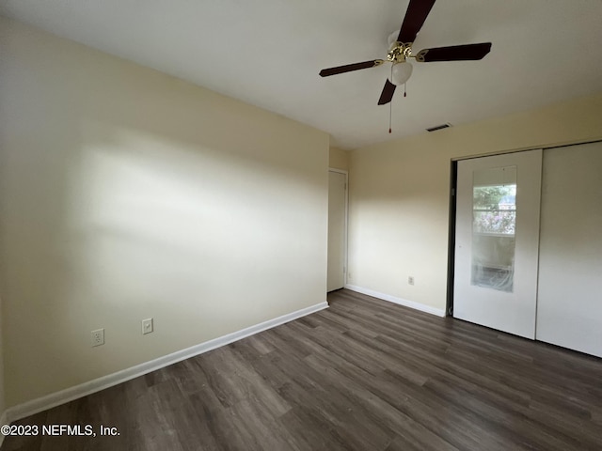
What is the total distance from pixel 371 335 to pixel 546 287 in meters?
1.90

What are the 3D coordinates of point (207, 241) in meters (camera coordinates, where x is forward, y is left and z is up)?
(2.14, 0.89, -0.16)

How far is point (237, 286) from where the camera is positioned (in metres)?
2.35

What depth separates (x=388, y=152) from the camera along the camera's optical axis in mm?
3486

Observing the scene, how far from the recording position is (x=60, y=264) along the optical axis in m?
1.52

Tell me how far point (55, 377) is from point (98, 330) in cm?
33

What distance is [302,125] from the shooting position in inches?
113

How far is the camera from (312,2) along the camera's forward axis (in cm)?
126

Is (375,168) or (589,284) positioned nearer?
(589,284)

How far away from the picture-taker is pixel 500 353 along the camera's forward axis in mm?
2191

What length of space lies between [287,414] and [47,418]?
4.99ft

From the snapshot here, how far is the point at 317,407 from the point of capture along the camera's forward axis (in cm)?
154

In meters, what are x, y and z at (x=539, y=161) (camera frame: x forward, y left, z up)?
(2.36, -2.51, 0.68)

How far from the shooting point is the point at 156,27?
4.74ft

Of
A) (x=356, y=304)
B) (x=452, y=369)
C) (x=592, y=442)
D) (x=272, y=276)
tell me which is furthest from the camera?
(x=356, y=304)

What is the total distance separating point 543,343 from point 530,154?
201 cm

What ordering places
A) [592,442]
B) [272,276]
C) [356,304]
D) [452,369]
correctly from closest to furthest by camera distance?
[592,442] < [452,369] < [272,276] < [356,304]

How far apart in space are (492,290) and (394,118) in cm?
235

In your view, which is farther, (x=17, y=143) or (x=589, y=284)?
(x=589, y=284)

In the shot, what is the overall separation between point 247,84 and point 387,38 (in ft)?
3.89

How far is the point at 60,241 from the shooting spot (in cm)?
152

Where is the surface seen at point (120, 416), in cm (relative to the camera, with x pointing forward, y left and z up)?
(145, 117, -124)

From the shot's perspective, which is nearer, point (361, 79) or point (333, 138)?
point (361, 79)
